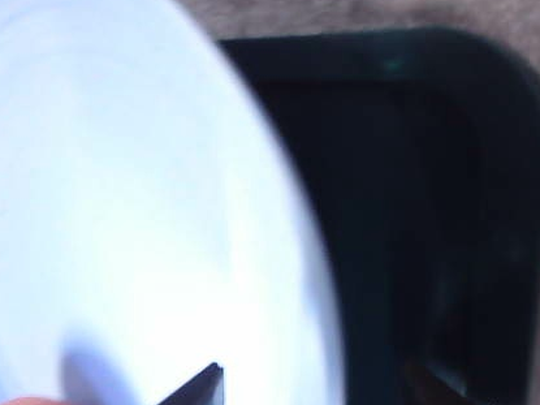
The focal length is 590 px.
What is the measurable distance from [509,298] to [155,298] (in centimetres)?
9.6

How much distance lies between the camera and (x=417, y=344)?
12.5 cm

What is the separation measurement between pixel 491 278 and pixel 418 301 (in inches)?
0.69

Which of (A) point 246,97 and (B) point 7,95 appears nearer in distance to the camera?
(A) point 246,97

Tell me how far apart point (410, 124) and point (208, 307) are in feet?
0.233

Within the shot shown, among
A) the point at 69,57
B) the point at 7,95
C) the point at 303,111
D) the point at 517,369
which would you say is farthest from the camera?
the point at 7,95

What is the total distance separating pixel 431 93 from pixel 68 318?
13.8 cm

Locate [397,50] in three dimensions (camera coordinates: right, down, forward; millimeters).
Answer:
(24, -29, 113)

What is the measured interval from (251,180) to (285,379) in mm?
48

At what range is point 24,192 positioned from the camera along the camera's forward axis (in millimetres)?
190

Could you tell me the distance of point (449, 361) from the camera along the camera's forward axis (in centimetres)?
12.1

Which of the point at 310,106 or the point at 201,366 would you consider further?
the point at 201,366

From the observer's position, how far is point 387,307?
0.418 ft

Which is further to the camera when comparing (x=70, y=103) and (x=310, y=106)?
(x=70, y=103)

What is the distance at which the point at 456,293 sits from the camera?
11.8cm

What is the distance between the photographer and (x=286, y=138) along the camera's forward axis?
135mm

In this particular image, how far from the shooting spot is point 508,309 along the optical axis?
0.110 meters

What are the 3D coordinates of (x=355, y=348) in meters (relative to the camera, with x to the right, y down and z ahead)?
(0.020, 0.034, 0.135)

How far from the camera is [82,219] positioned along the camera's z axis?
0.177 metres

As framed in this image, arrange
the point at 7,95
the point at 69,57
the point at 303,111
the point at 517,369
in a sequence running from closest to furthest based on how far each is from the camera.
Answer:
the point at 517,369 < the point at 303,111 < the point at 69,57 < the point at 7,95

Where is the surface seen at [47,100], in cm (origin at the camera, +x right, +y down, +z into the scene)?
(-6.1, -2.7, 16.9)

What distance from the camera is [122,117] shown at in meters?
0.154
